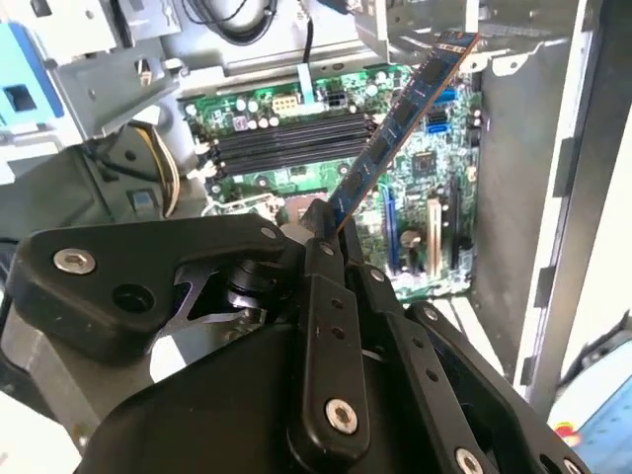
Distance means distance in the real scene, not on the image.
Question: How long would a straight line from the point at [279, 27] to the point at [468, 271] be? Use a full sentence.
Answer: Between the point at [279, 27] and the point at [468, 271], the distance is 29.6 cm.

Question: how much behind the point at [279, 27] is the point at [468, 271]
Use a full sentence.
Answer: Relative to the camera, the point at [468, 271] is deeper than the point at [279, 27] by 10.5 cm.

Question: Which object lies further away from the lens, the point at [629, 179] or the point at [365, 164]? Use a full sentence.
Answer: Depth comparison of the point at [629, 179] and the point at [365, 164]: the farther is the point at [629, 179].

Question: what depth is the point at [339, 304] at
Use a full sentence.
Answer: Along the camera's viewing axis, the point at [339, 304] is 9.2 cm out.

